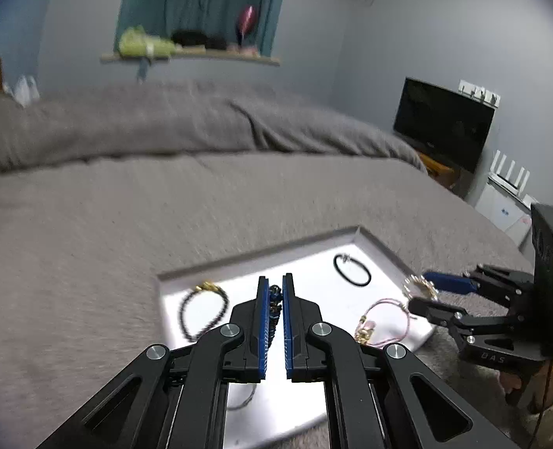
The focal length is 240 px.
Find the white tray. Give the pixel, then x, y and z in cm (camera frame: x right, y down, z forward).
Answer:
[299,265], at (3.1, 5.4, 31.5)

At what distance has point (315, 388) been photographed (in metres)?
0.18

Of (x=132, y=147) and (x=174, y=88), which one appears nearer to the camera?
(x=132, y=147)

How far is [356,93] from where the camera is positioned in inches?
78.47

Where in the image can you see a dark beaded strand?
[276, 298]

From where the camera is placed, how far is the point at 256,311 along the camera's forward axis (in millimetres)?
92

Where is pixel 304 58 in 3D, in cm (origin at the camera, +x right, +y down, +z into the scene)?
(27.3, -164.3, 196.2)

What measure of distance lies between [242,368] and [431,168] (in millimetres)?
1536

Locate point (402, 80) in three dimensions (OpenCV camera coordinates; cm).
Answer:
(103.2, -118.3, 151.5)

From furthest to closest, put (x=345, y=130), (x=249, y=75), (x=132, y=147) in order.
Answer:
(x=249, y=75) → (x=345, y=130) → (x=132, y=147)

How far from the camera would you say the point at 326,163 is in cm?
66.3

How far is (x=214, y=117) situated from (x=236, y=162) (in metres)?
0.16

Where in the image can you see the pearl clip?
(417, 283)

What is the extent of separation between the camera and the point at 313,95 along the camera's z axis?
2260 mm

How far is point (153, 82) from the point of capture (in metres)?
0.86

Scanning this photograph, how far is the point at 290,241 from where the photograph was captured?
0.983 ft

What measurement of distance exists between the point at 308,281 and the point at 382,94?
2.07 m

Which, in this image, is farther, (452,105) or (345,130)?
(452,105)

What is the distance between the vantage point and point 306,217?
41.7cm

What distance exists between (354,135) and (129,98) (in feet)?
2.84

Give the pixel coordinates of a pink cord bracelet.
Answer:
(386, 318)
